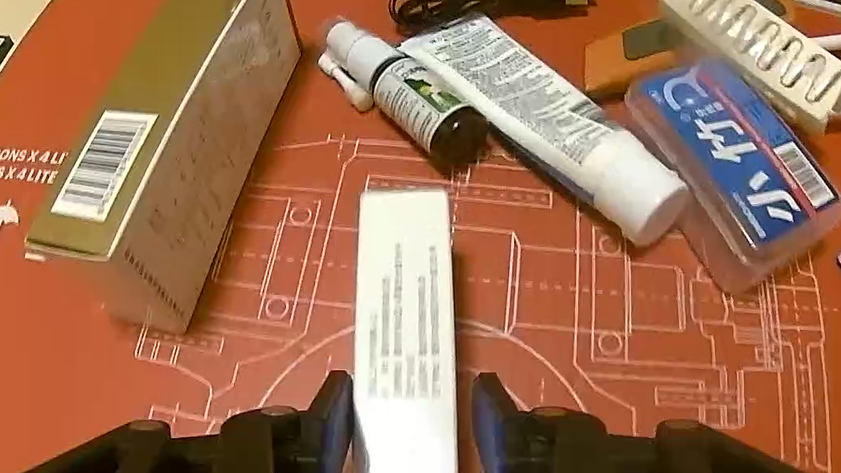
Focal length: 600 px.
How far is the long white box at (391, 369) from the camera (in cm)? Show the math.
Actual size ≈ 2.6 cm
Edge pixels: (353, 369), (456, 369)
Apparent size = 456 - 353 = 103 px
Depth = focal length · actual size / apparent size = 600 · 2.6 / 103 = 15.1 cm
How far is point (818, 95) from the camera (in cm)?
17.8
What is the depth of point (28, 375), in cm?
19.4
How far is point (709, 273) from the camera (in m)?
0.200
